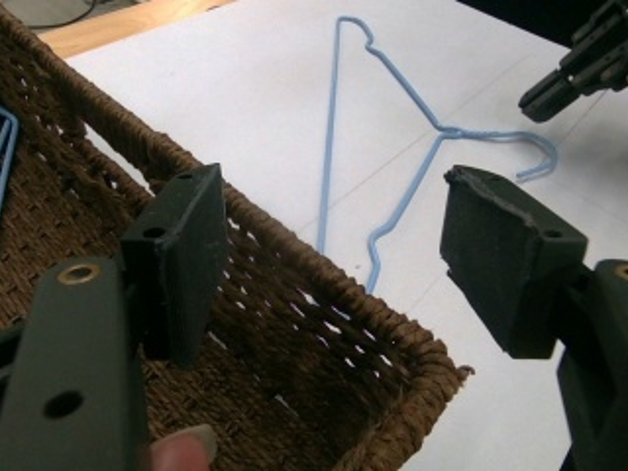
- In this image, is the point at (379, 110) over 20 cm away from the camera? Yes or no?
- yes
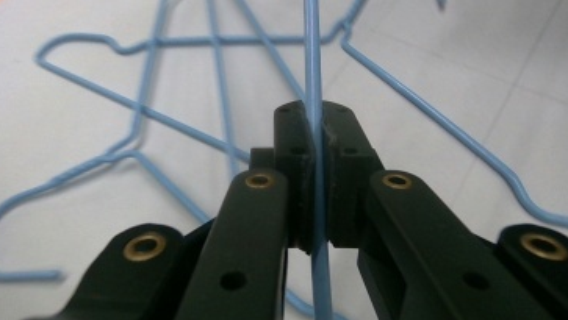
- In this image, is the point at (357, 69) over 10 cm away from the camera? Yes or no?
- yes
